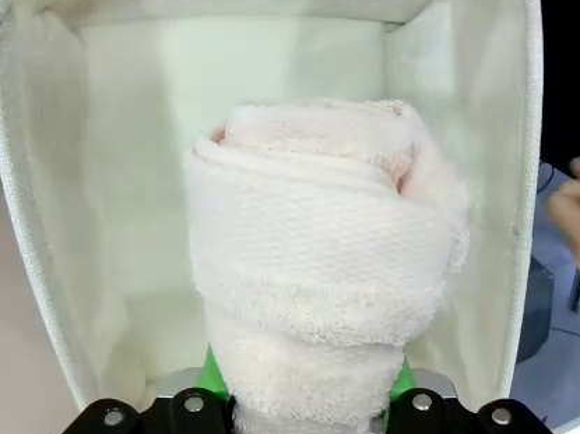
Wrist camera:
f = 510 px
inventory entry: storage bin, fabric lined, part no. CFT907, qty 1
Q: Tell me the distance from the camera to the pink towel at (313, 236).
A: 9.6cm
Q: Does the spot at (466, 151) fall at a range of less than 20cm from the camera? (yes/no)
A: no
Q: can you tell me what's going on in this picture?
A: a gripper is holding a rolled-up, pale pinkish towel over a cream fabric-lined bin, with part of someone's hand visible at the right edge.
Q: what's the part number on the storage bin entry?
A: the part number is CFT907.
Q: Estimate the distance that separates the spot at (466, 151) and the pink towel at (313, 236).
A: 20.3cm
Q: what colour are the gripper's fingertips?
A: they're bright green.
